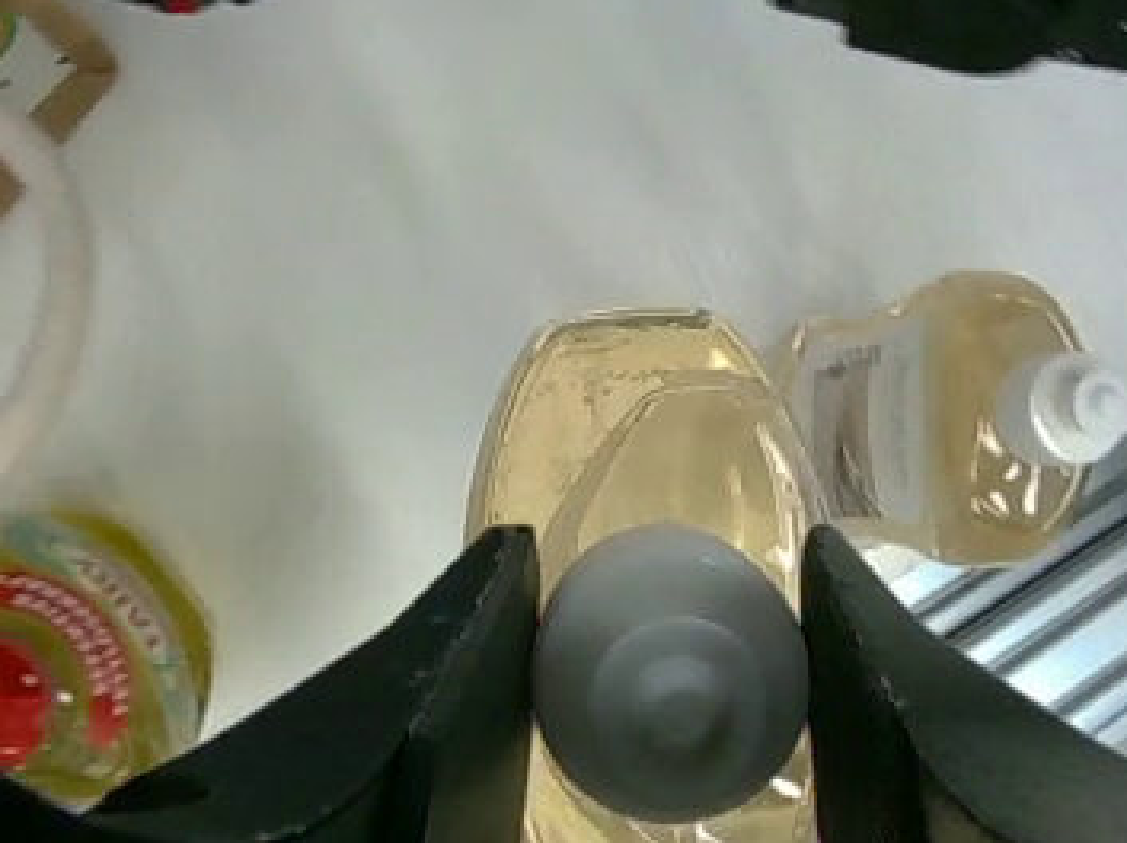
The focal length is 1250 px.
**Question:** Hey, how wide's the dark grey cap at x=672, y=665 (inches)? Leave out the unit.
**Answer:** 1.1

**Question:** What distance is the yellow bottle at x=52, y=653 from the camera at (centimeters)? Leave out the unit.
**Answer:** 26.7

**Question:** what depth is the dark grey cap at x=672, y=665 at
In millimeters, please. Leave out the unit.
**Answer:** 120

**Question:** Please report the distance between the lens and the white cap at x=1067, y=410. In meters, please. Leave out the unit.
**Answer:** 0.325

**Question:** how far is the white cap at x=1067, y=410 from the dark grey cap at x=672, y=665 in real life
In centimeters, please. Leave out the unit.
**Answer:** 23.2

